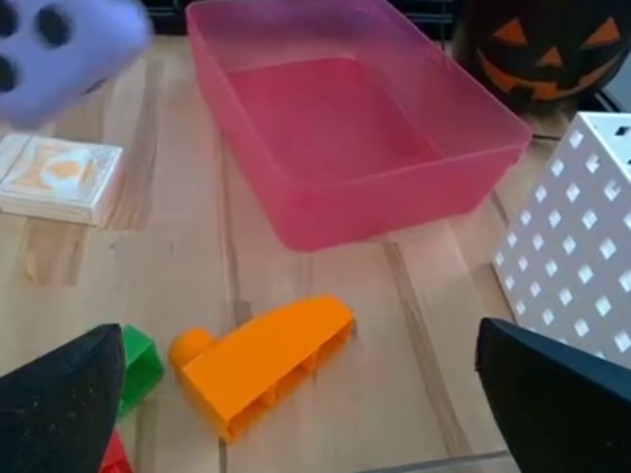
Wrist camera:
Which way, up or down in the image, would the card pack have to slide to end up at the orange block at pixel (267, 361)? Down.
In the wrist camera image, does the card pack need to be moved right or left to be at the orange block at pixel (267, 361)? Right.
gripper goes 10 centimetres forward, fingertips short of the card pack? Yep.
